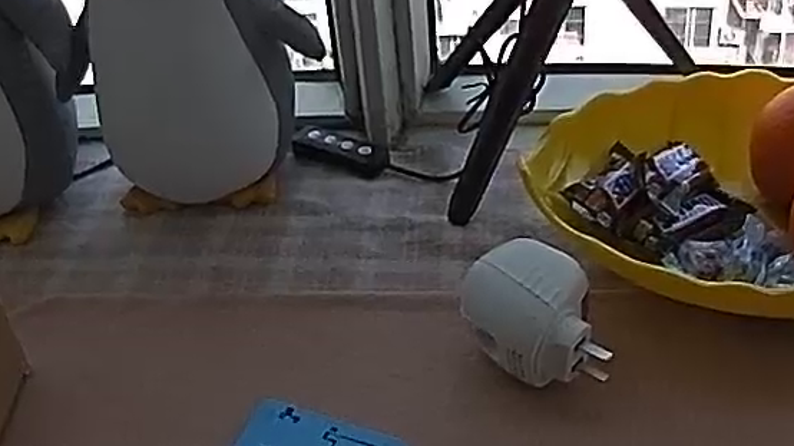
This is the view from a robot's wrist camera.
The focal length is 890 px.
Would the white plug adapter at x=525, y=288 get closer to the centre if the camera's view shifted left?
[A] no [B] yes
A

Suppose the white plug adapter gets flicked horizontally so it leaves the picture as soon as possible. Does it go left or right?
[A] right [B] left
A

